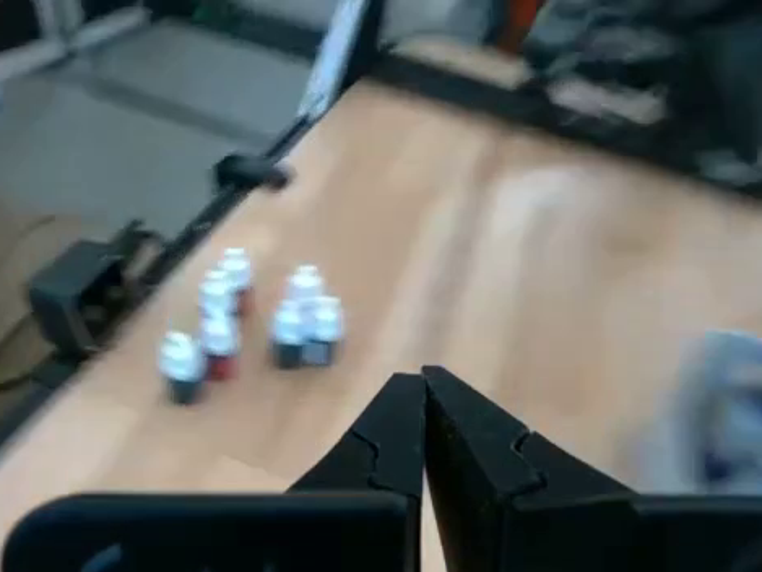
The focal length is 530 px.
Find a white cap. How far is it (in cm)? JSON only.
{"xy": [181, 359], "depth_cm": 26.0}
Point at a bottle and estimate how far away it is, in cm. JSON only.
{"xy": [290, 333], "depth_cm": 29.0}
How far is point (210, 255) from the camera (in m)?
0.36
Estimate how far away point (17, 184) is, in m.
1.60
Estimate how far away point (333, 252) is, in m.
0.39
